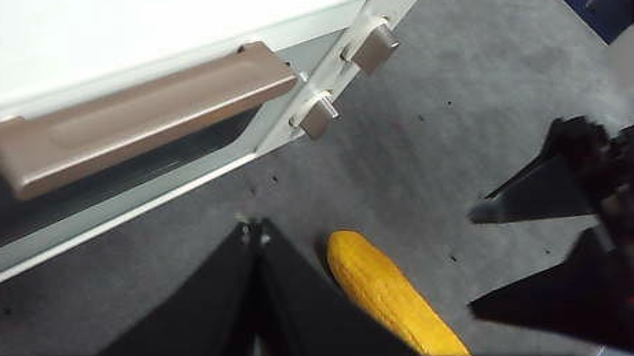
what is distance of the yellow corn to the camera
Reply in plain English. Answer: It's roughly 434 mm from the lens.
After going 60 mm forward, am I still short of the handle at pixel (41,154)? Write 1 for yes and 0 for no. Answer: 1
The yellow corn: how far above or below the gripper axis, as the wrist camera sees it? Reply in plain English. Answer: 187 mm down in the tool frame.
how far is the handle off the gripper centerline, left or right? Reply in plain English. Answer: Best guess: 72 mm left.
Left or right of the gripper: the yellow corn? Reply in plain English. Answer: Right!
